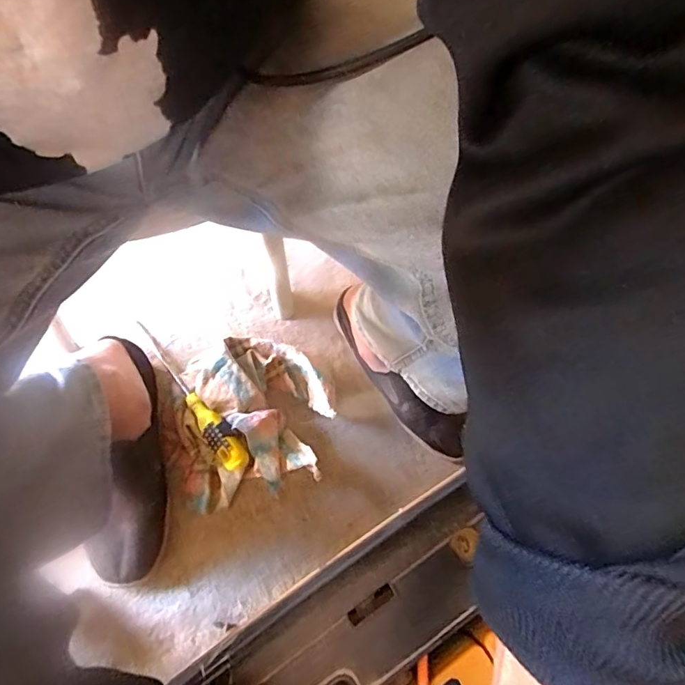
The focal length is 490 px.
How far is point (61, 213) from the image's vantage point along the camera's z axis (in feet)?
1.085

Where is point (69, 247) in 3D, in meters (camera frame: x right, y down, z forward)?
(-0.187, -0.066, 0.336)

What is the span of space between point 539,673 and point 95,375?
0.452 meters

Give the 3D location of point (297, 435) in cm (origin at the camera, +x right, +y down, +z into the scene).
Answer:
(-5.4, 11.2, 59.7)

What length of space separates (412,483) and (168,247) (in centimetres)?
45.7

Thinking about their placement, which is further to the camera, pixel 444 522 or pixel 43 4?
pixel 444 522

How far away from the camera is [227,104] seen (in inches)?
12.41

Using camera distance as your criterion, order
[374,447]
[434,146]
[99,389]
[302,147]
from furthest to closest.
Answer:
[374,447]
[99,389]
[302,147]
[434,146]

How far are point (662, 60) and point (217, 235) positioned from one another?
64.3cm

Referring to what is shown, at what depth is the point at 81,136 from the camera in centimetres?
21.9

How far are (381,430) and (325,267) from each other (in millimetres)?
245

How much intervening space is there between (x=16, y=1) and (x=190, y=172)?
227 millimetres

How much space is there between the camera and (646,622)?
12.1cm

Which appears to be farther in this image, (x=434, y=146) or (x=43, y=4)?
(x=434, y=146)

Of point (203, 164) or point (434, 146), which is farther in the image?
point (203, 164)

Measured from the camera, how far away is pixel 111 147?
236 mm

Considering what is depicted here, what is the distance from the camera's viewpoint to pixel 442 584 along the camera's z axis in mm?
266

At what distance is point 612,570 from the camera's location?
0.417 feet

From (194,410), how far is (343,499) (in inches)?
7.95

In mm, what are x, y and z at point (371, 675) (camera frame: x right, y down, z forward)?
(14, 167, 248)

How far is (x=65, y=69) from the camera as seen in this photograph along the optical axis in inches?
6.78

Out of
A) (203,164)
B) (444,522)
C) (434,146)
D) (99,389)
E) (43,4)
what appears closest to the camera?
(43,4)

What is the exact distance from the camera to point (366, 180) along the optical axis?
26.5 centimetres
